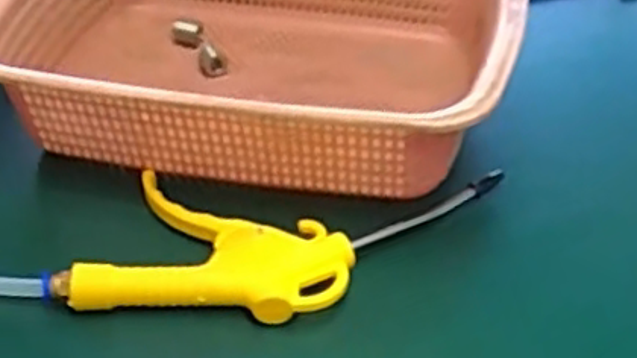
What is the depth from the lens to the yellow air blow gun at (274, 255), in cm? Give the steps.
Edges: (50, 295), (502, 173)
Real size across the line of sight ≈ 24.4 cm
Apparent size = √((502 - 50)² + (295 - 173)²) = 468 px
Focal length ≈ 930 px
Distance from the camera = focal length · real size / apparent size = 930 · 24.4 / 468 = 48.5 cm
